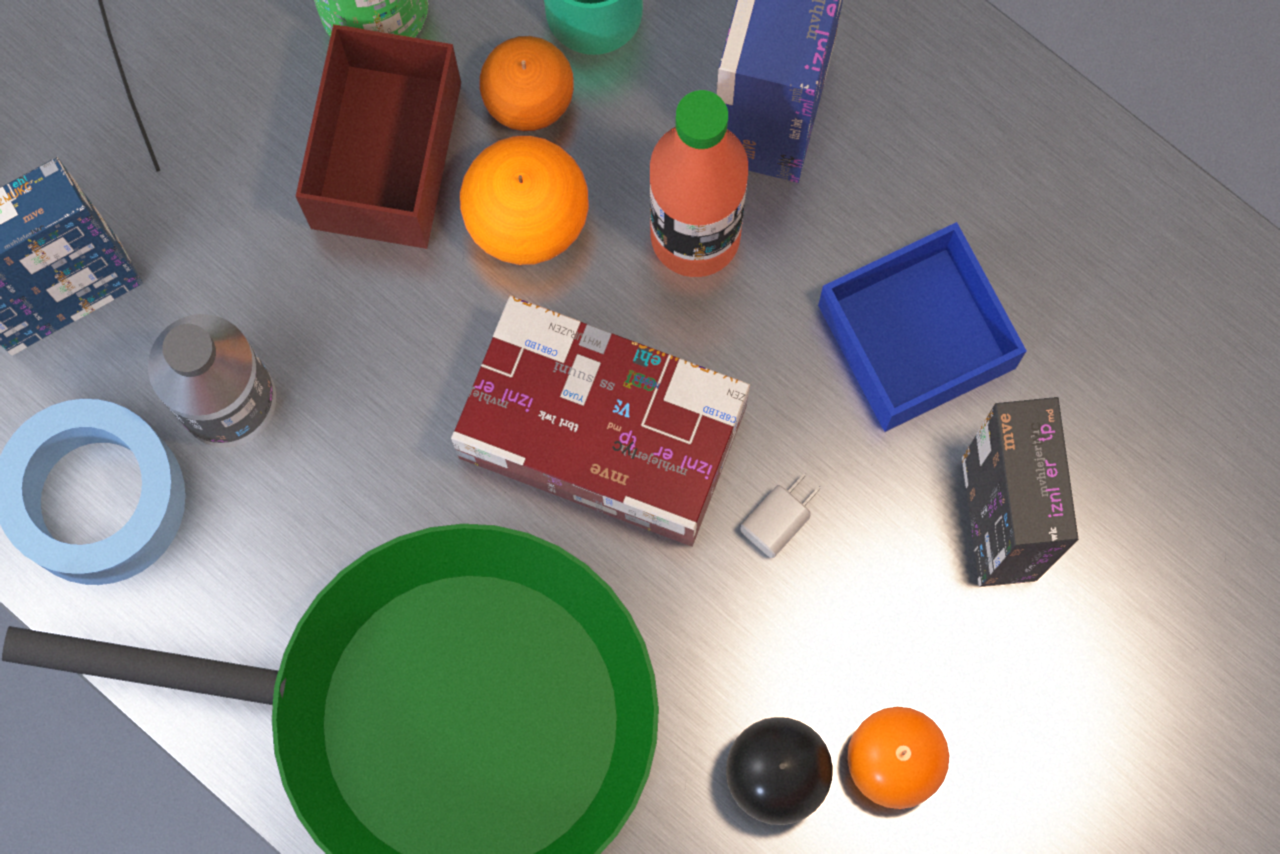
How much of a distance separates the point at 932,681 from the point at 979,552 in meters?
0.088

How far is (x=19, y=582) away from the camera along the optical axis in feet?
5.090

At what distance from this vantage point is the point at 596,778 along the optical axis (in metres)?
1.518

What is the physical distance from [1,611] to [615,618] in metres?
1.190

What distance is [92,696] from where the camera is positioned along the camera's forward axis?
2.482 m

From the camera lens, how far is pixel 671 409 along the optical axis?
4.944ft

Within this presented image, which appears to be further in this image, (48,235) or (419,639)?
(419,639)

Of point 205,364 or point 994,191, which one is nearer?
point 205,364

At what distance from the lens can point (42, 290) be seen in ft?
4.959

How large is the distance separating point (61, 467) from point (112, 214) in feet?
0.572

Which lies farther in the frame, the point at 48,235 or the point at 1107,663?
the point at 1107,663

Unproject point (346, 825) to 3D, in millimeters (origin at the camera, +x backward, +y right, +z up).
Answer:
(-1500, -183, -249)

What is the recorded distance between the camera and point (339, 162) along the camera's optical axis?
1608 mm

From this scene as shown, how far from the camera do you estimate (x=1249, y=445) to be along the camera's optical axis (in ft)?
5.135

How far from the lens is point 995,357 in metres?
1.576

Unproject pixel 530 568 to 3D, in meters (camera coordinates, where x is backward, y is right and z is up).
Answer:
(-1.530, -0.070, -0.090)

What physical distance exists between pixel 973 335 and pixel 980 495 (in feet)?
0.424
